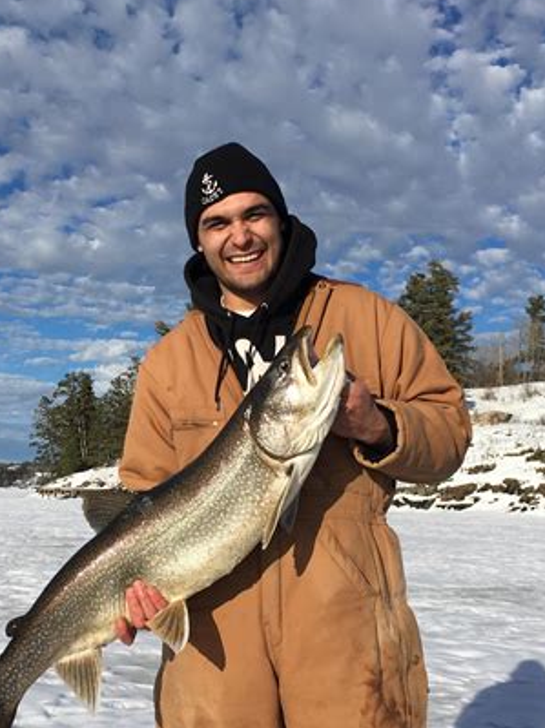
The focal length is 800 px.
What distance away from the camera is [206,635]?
2626mm

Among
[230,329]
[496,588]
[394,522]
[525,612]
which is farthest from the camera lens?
[394,522]

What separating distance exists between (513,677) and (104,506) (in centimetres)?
527

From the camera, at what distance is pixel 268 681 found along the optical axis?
2.54 meters

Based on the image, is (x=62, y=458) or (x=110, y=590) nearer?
(x=110, y=590)

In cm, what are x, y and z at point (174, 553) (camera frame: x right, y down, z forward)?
(-33, 63, 264)

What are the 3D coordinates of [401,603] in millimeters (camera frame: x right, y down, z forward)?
(411, 761, 2564)

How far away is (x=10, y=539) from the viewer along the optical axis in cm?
1747

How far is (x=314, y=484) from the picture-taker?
2641mm

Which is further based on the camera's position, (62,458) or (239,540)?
(62,458)

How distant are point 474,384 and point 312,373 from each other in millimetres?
73735

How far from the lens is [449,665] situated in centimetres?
734

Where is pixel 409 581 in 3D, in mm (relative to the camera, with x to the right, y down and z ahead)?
(2082, 3320, 12313)

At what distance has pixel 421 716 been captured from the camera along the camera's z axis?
8.26ft

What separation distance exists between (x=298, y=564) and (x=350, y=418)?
1.63ft

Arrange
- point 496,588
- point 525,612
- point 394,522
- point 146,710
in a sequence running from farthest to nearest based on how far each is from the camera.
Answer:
1. point 394,522
2. point 496,588
3. point 525,612
4. point 146,710

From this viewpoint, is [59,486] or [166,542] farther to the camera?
[59,486]

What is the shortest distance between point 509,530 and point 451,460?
2083 centimetres

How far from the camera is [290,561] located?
100 inches

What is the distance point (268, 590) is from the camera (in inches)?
101

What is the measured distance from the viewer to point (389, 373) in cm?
278

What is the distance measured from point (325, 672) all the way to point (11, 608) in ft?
25.6

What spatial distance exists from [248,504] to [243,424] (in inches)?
10.1
